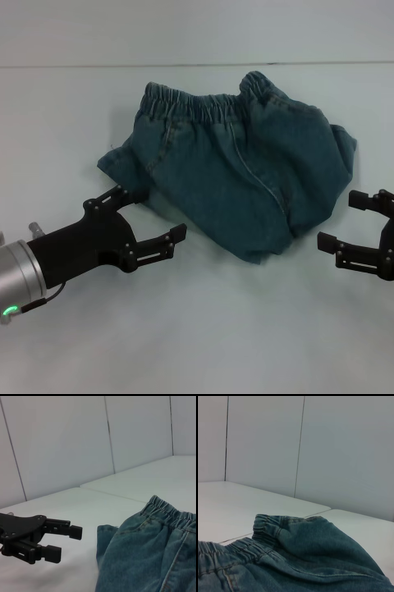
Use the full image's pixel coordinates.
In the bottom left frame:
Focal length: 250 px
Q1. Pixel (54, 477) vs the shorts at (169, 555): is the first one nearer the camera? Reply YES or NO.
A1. NO

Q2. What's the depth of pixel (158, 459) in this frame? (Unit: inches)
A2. Roughly 47.6 in

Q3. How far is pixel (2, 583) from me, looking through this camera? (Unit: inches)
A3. Roughly 16.5 in

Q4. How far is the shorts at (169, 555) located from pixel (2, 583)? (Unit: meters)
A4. Roughly 0.275 m

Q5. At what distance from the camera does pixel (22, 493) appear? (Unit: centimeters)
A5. Roughly 87.2 cm

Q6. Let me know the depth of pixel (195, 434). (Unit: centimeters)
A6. Roughly 113.3 cm

